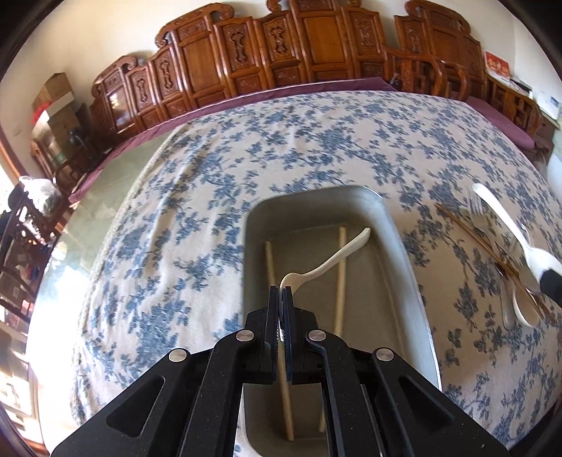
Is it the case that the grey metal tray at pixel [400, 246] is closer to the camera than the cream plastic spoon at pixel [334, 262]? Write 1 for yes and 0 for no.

1

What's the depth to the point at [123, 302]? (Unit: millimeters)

222

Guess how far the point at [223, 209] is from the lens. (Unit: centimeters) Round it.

28

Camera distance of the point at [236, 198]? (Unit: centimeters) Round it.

29

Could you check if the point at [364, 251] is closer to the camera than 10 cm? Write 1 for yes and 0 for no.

0

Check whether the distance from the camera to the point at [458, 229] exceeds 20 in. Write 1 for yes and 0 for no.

0

